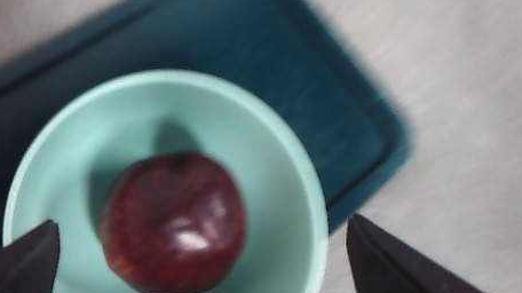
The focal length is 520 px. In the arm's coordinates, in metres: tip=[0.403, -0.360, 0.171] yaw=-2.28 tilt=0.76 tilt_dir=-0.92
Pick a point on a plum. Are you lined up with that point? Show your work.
Plum: pixel (172, 224)
Spot straight below the gripper: (164, 267)
Error right in the image: about 0.001 m
Error up in the image: about 0.016 m
Image right, in the arm's axes = (cos(yaw), sin(yaw)) = (cos(-2.28), sin(-2.28)) = (-0.651, -0.759)
Image up, in the arm's axes = (-sin(yaw), cos(yaw)) = (0.759, -0.651)
Move = error right * image right + error up * image up = 0.001 * (-0.651, -0.759) + 0.016 * (0.759, -0.651) = (0.011, -0.011) m
Goal = tip + move = (0.403, -0.360) + (0.011, -0.011) = (0.414, -0.371) m
Distance to move = sqrt(0.011^2 + (-0.011)^2) = 0.016 m
Lined up (within 0.02 m)? 0.016 < 0.02, so yes
